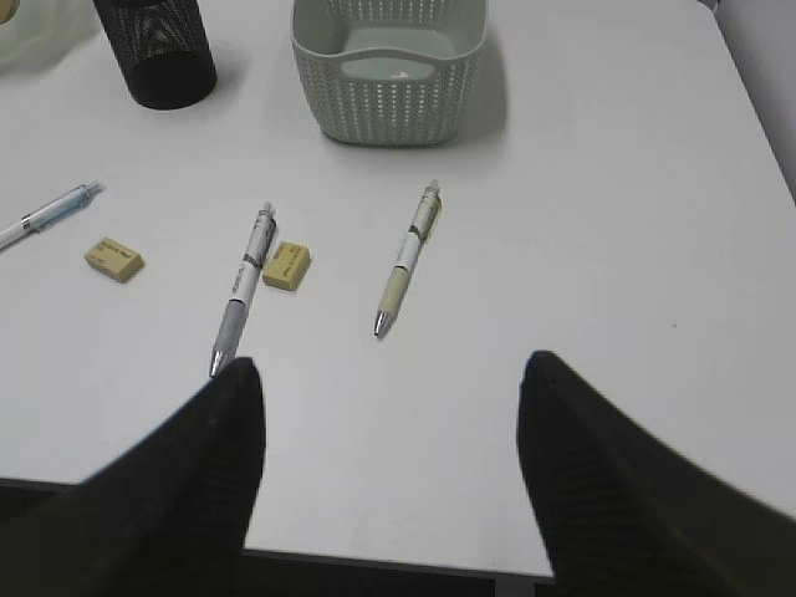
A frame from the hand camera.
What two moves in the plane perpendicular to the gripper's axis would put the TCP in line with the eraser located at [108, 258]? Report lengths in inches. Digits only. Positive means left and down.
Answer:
[+7.4, +3.5]
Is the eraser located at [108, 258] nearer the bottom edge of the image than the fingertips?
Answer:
no
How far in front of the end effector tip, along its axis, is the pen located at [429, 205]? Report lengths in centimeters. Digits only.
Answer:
33.1
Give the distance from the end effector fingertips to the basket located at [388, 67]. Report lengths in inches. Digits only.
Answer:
15.4
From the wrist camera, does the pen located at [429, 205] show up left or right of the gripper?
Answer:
right
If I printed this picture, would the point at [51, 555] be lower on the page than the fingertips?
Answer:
yes
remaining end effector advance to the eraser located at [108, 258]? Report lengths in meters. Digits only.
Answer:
0.290
